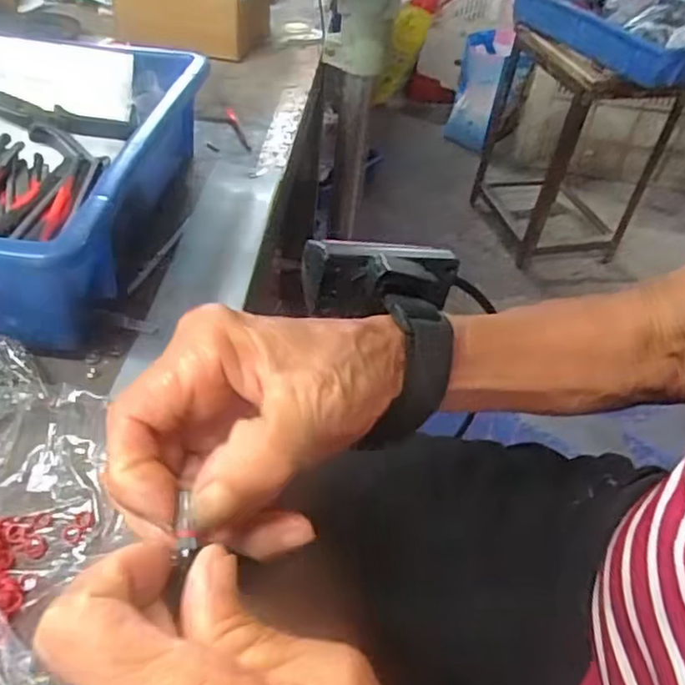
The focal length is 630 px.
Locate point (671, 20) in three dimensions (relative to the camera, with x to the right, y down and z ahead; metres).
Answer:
(0.577, -0.573, 1.142)

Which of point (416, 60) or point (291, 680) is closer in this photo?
point (291, 680)

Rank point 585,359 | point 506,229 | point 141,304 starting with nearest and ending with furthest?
point 585,359 < point 141,304 < point 506,229

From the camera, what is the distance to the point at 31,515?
10.01 inches

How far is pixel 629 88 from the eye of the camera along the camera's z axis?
1170 millimetres

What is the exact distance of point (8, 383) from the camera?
0.959 ft

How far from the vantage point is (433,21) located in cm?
200.3

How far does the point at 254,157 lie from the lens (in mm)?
511

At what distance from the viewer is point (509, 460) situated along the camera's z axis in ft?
1.449

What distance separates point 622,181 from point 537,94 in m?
0.337

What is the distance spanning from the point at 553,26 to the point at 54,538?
1.364 m

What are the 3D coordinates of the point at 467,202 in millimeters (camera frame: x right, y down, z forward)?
(326, -376, 1695)

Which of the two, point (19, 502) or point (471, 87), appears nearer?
point (19, 502)

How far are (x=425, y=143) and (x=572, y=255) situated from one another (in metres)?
0.611

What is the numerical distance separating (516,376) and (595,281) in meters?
1.331

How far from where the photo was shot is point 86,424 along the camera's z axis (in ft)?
0.889

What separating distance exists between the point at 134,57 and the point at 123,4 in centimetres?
21.4

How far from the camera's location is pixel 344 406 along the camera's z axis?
20.7 centimetres

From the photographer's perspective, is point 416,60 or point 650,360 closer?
point 650,360

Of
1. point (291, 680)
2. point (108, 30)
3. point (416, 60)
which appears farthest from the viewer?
point (416, 60)

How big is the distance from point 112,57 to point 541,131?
5.203ft

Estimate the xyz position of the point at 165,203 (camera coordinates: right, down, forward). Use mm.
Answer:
(-129, -102, 445)

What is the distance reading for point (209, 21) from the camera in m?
0.634
